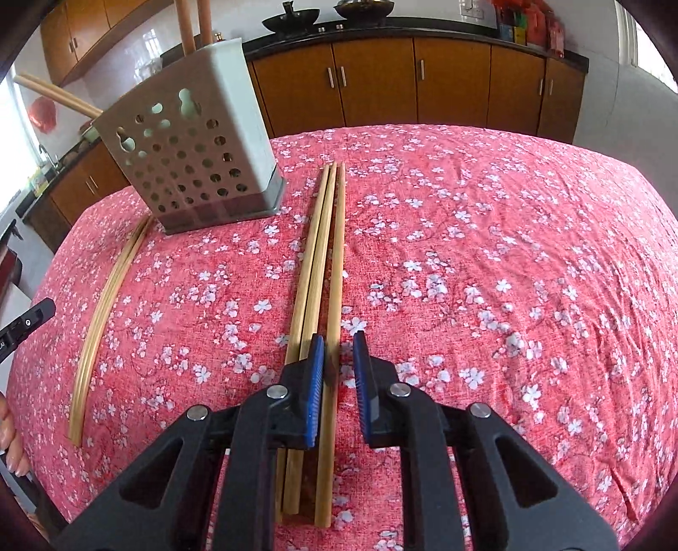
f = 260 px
Judging by eye, the red tablecloth near (x=487, y=263) is 14.1 centimeters from the camera.
Judging by eye, the perforated grey utensil holder near (x=191, y=165) is 15.8 centimeters from the camera.
Judging by eye, the spot at pixel (x=255, y=176) is 17.2 centimeters from the camera.
Judging by eye, the spot at pixel (x=467, y=112) is 103.5 centimeters from the camera.
Judging by eye, the spot at pixel (x=395, y=489) is 8.1 centimeters from the camera.
Judging by eye, the spot at pixel (x=352, y=419) is 10.4 centimeters from the camera.
The spot at pixel (x=307, y=414) lies at roughly 6.4 centimeters from the camera.
